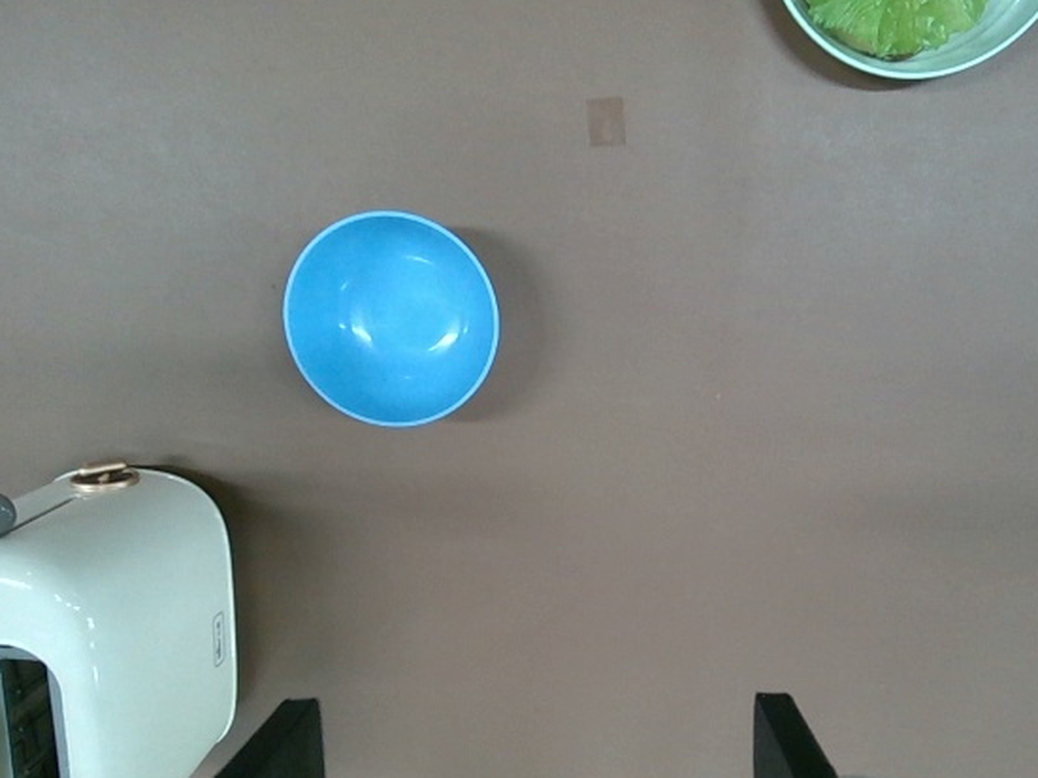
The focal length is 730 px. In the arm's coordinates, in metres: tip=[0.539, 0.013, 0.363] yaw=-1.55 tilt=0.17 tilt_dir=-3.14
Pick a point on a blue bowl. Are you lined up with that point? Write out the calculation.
Blue bowl: at (390, 307)
Spot straight below the gripper: (574, 387)
Offset right in the image ≈ -0.123 m
Offset up in the image ≈ 0.061 m
Image right, in the arm's axes = (cos(yaw), sin(yaw)) = (cos(-1.55), sin(-1.55)) = (0.021, -1.000)
Image up, in the arm's axes = (-sin(yaw), cos(yaw)) = (1.000, 0.021)
Move = offset right * image right + offset up * image up = -0.123 * (0.021, -1.000) + 0.061 * (1.000, 0.021) = (0.058, 0.124) m
Goal = tip + move = (0.539, 0.013) + (0.058, 0.124) = (0.597, 0.137) m
Length of the move = sqrt(0.058^2 + 0.124^2) = 0.137 m
Lined up (within 0.02 m)? 0.137 >= 0.02, so no
